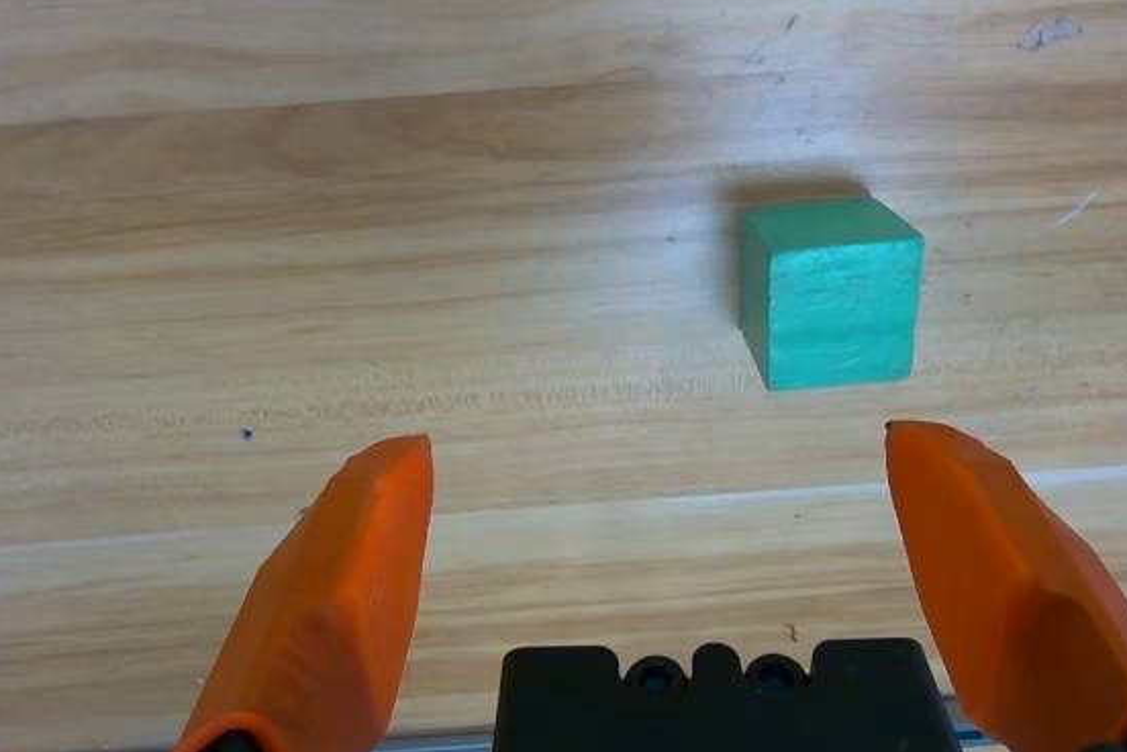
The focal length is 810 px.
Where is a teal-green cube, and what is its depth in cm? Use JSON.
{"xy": [829, 266], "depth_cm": 20.5}
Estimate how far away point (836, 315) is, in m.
0.212
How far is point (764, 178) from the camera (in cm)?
23.3
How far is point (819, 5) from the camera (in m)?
0.212
